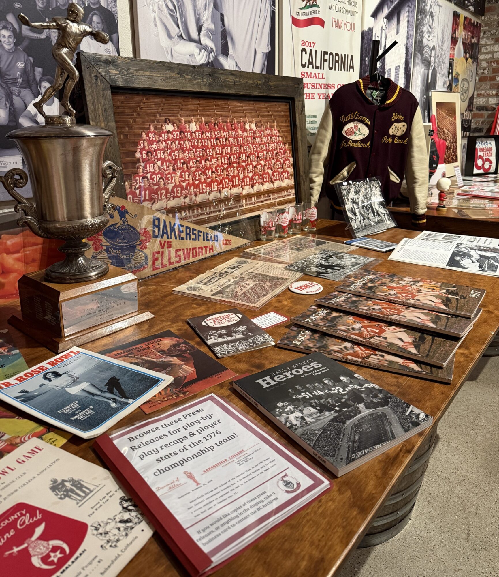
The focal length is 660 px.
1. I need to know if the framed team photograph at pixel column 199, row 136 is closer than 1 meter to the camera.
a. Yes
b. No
b. No
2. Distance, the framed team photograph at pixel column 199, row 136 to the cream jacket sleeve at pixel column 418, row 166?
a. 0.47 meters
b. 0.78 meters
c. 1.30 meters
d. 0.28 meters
c. 1.30 meters
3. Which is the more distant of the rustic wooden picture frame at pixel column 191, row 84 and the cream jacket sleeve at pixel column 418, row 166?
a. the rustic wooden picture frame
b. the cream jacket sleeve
b. the cream jacket sleeve
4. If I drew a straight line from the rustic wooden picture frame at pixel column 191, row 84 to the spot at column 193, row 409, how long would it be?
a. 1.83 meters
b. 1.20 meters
b. 1.20 meters
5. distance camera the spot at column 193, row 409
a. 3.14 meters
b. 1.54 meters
b. 1.54 meters
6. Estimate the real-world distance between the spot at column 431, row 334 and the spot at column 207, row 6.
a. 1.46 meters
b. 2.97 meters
a. 1.46 meters
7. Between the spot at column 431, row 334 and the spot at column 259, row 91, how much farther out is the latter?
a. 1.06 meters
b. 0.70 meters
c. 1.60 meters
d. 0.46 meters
b. 0.70 meters
